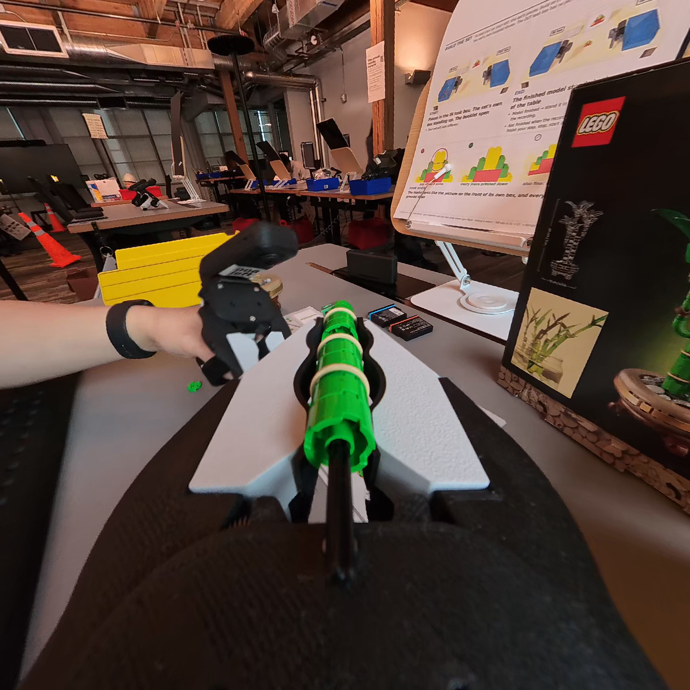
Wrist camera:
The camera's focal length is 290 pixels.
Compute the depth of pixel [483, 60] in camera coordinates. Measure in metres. 0.369
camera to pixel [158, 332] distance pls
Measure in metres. 0.309
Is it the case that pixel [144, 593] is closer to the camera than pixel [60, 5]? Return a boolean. true
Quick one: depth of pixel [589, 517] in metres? 0.208
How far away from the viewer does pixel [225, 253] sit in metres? 0.262
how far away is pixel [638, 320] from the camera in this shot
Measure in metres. 0.201
